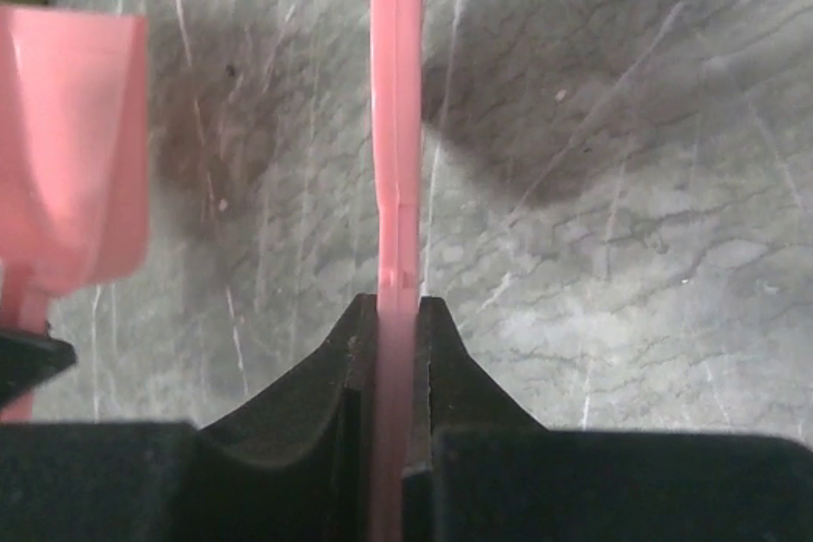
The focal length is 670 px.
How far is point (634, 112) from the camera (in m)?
0.212
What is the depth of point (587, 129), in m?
0.223
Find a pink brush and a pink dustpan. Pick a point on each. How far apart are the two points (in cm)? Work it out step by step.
Pink brush: at (395, 282), depth: about 13.7 cm
Pink dustpan: at (58, 140), depth: about 28.8 cm
Gap across the image: about 16.1 cm
Depth gap = 28.8 - 13.7 = 15.1 cm
Straight-line distance = sqrt(gap across the image^2 + depth gap^2) = sqrt(16.1^2 + 15.1^2) = 22.1 cm
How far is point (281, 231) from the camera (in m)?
0.327
